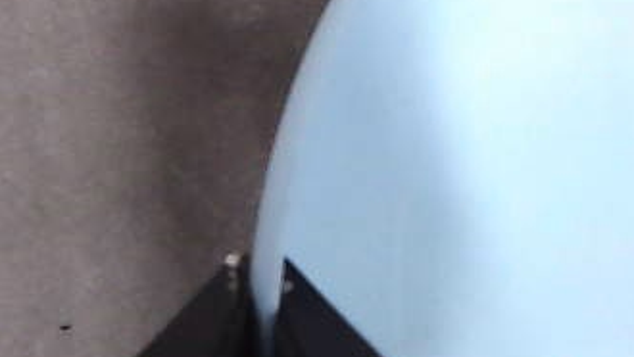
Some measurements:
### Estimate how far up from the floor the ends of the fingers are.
approximately 19.6 centimeters

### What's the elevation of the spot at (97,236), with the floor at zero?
approximately 0.0 centimeters

